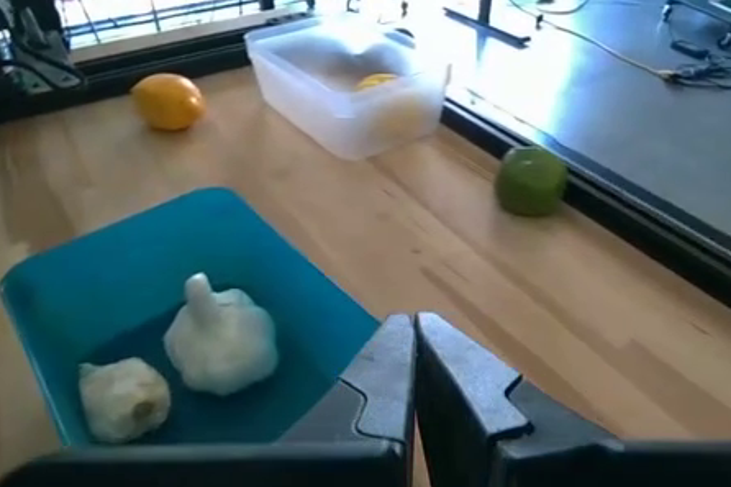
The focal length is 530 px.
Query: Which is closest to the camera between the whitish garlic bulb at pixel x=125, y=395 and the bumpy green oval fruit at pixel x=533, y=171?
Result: the whitish garlic bulb
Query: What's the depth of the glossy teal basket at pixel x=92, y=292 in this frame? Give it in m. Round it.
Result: 0.29 meters
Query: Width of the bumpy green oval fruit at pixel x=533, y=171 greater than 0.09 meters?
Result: no
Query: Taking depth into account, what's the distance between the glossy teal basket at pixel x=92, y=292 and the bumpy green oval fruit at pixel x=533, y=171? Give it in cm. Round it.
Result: 29 centimeters
